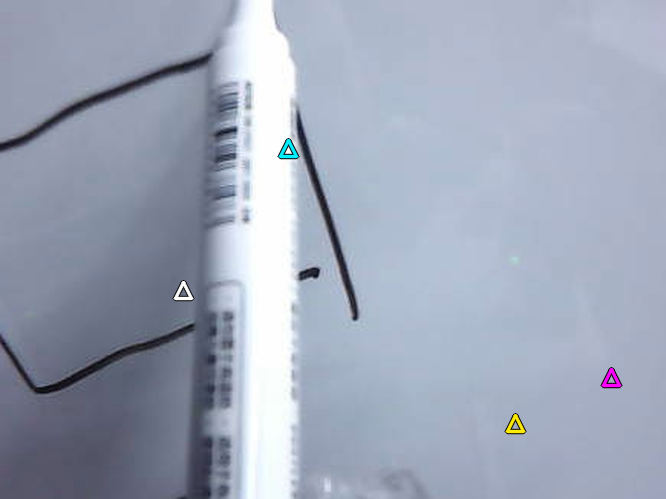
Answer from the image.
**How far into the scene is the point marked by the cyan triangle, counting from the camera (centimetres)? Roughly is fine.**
11

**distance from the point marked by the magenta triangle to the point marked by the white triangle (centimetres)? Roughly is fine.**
11

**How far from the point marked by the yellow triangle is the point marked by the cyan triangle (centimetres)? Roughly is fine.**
11

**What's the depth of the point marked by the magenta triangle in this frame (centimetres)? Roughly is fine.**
18

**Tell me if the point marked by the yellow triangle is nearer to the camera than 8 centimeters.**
no

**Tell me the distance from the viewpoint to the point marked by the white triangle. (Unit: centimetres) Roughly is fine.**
18

